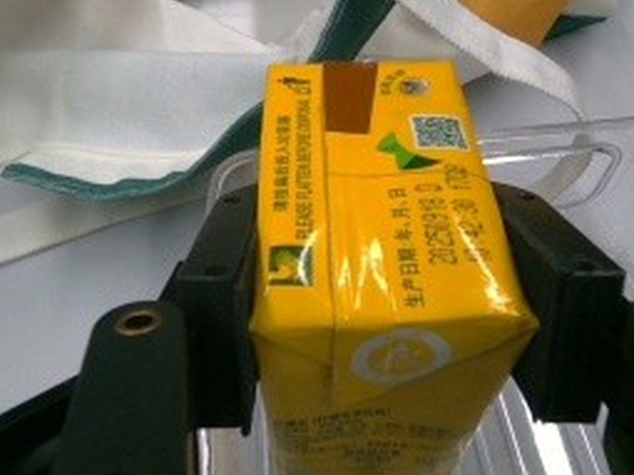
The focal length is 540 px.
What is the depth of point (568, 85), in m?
0.173
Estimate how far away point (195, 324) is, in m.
0.066
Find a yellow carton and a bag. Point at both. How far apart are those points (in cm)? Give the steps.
Yellow carton: at (396, 322), depth ≈ 6.3 cm
Bag: at (118, 3), depth ≈ 26.5 cm
Difference across the image ≈ 15.4 cm
Depth difference = 26.5 - 6.3 = 20.2 cm
Total distance = √(difference across the image² + depth difference²) = √(15.4² + 20.2²) = 25.4 cm
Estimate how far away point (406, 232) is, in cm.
6.9
